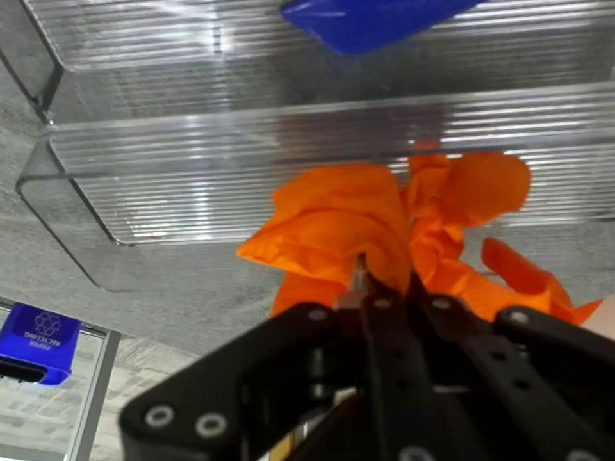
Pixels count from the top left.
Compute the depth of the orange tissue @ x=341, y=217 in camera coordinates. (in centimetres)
15.6

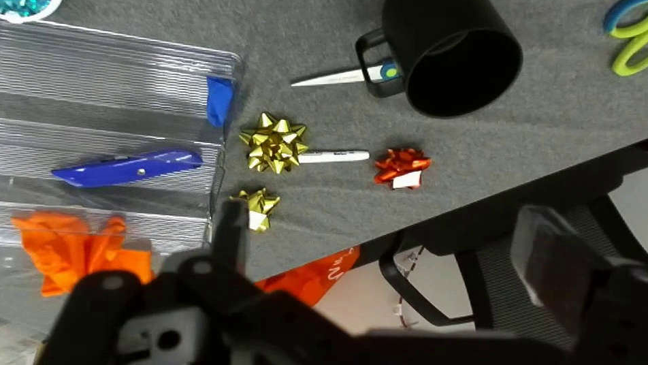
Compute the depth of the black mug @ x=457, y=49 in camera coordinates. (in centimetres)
39.5

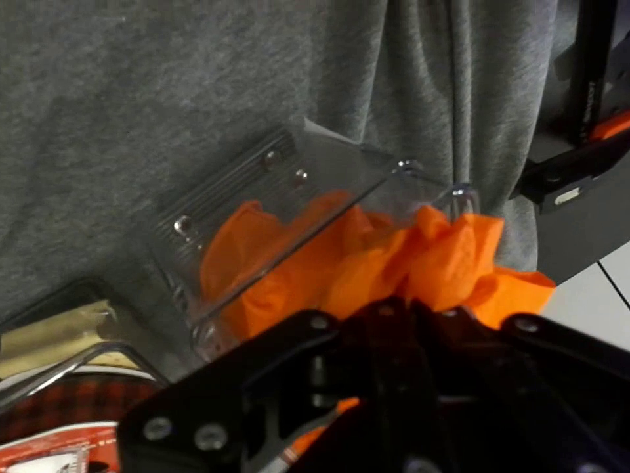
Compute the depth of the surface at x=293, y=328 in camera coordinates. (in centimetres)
11.6

